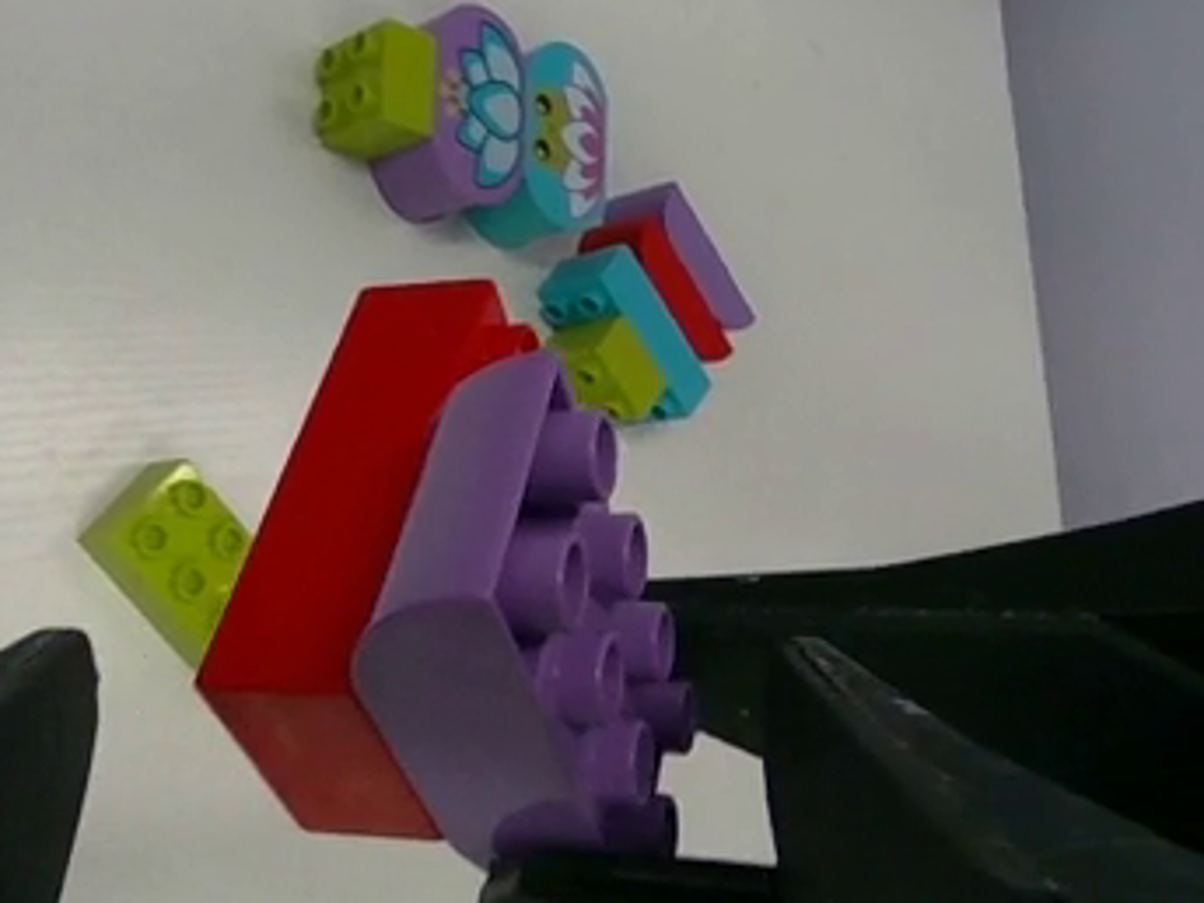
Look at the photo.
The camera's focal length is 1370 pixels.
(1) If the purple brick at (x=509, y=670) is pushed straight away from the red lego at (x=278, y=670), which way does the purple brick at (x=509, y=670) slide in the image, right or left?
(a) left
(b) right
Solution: (b)
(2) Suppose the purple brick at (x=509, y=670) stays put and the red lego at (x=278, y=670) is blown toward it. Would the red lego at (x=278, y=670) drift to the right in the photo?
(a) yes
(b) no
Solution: (a)
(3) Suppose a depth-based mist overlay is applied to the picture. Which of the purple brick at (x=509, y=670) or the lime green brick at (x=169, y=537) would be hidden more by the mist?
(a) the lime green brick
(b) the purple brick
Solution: (a)
